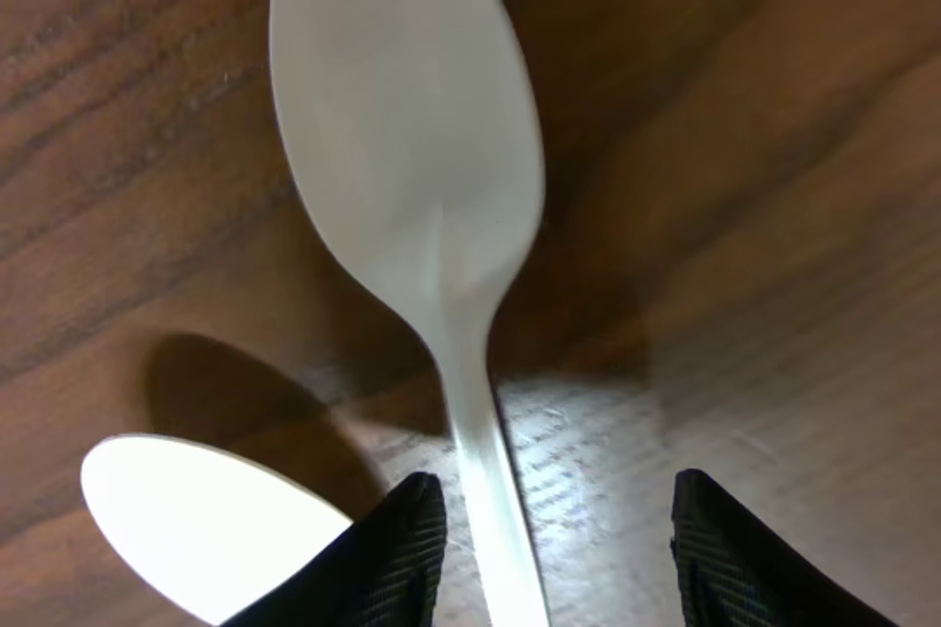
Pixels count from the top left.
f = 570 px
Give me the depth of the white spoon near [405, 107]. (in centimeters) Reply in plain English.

The z-distance from the camera to the white spoon near [405, 107] is 8.6 cm.

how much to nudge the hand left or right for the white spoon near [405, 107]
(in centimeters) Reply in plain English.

The sideways correction needed to align the end effector with the white spoon near [405, 107] is 2.2 cm left.

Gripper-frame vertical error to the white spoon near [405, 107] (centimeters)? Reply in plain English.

The TCP, moving up or down in the tool frame to center on the white spoon near [405, 107], needs to go 6.4 cm up.

